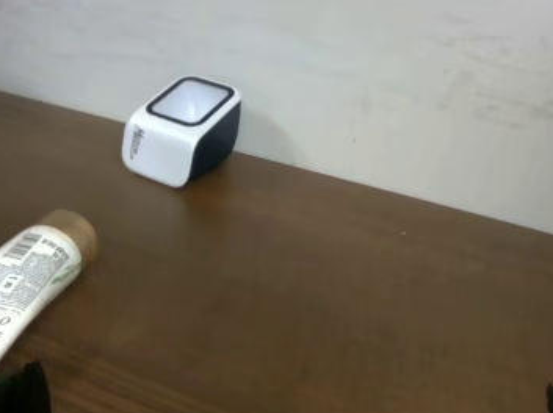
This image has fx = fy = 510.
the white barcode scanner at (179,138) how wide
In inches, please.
4.6 in
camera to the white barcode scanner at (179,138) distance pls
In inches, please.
Roughly 20.7 in.
